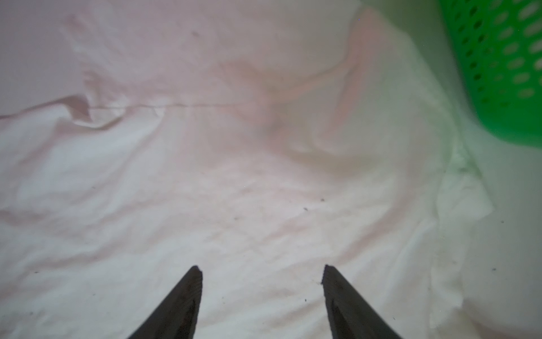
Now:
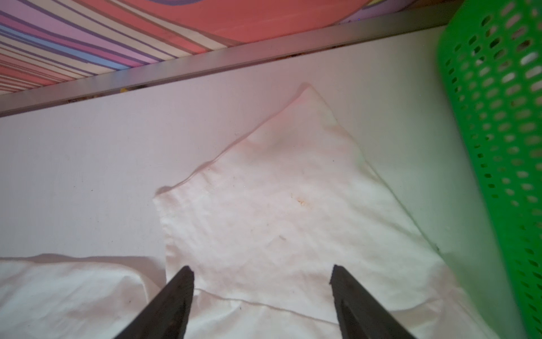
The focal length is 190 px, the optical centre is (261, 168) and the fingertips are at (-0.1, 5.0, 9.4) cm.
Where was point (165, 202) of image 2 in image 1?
[71, 28]
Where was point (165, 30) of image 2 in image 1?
out of view
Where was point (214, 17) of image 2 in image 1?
out of view
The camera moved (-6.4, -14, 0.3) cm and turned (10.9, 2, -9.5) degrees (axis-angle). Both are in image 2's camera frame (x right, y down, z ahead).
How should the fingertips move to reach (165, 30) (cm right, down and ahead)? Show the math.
Match in image 1: out of view, so can't triangulate
Estimated depth ~ 18.6 cm
Right of the camera ~ -9.3 cm
Down from the camera ~ -12.7 cm
From the fingertips = (right, down, depth) - fingertips = (-9.3, -12.7, 18.6) - (-0.1, 5.0, 9.4) = (-9.2, -17.7, 9.2) cm
Would closing now pinch that exact spot? no
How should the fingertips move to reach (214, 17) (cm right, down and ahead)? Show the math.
Match in image 1: out of view, so can't triangulate
Estimated depth ~ 18.0 cm
Right of the camera ~ -4.4 cm
Down from the camera ~ -13.4 cm
From the fingertips = (right, down, depth) - fingertips = (-4.4, -13.4, 18.0) - (-0.1, 5.0, 9.4) = (-4.3, -18.4, 8.6) cm
Would closing now pinch that exact spot? no
